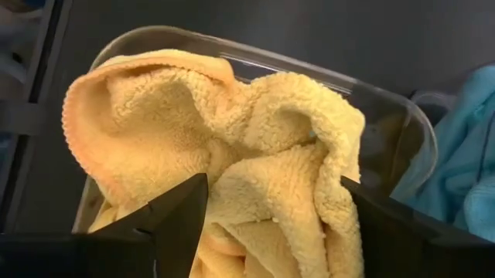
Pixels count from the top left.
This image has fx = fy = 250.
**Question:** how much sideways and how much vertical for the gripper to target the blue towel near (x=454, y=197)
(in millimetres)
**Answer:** right: 133 and down: 42

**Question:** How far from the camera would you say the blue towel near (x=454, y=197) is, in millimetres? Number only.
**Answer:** 172

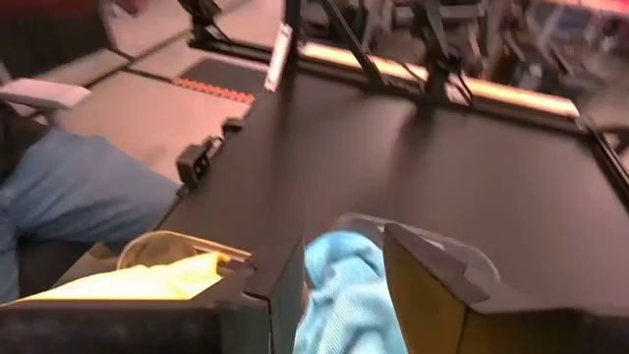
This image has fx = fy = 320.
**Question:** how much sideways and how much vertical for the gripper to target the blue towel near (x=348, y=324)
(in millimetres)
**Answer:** right: 15 and down: 141

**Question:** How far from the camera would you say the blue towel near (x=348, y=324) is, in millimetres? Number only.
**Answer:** 252

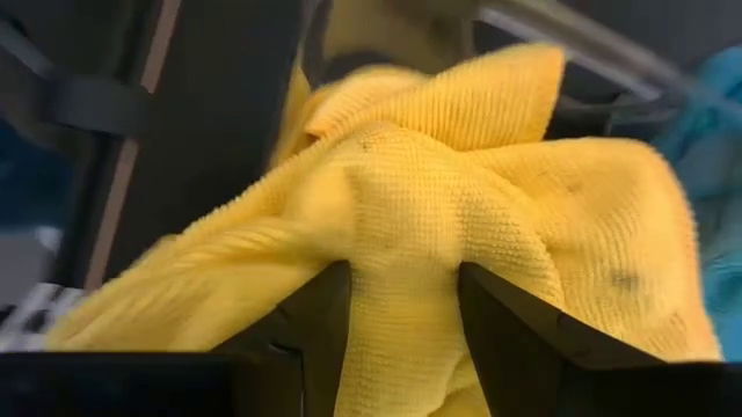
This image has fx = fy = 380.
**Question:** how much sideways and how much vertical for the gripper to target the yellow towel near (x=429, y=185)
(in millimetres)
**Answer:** right: 4 and up: 27

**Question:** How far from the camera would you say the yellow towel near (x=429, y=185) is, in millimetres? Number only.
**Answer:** 100

